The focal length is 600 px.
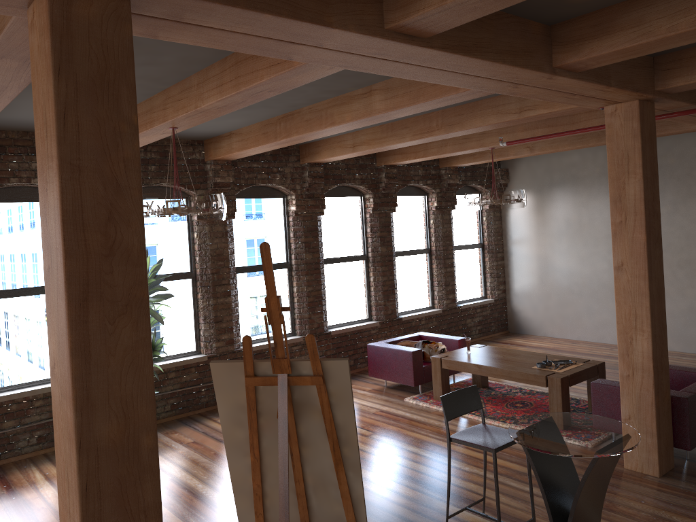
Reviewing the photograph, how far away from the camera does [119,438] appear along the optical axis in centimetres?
217

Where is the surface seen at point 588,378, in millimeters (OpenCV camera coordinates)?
(2551, 1536, 6374)

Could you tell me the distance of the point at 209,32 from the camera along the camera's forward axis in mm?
2674

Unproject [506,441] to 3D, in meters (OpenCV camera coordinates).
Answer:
(1.04, 1.37, 3.96)

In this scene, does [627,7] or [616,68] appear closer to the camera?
[627,7]

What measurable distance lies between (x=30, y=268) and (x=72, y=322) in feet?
16.6

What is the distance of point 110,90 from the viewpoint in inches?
86.1

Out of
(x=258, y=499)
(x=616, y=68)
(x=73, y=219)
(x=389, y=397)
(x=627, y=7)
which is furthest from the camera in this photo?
(x=389, y=397)

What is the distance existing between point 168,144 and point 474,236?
6158 mm

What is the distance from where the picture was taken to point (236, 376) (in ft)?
9.72

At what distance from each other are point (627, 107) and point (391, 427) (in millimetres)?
3941

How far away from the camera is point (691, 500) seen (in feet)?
14.7

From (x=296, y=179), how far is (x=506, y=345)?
15.6 ft

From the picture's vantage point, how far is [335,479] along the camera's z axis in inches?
120

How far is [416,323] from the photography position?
997cm

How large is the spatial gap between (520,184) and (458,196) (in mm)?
1213

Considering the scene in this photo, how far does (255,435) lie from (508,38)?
263cm

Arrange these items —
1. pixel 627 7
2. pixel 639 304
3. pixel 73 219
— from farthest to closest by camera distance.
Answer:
pixel 639 304
pixel 627 7
pixel 73 219

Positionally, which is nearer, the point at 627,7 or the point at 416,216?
the point at 627,7

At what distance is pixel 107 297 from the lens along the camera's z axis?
216 centimetres

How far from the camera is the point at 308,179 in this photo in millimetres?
8410

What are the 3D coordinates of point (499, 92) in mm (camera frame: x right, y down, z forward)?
(1080, -1003, 4280)

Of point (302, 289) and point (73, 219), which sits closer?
point (73, 219)
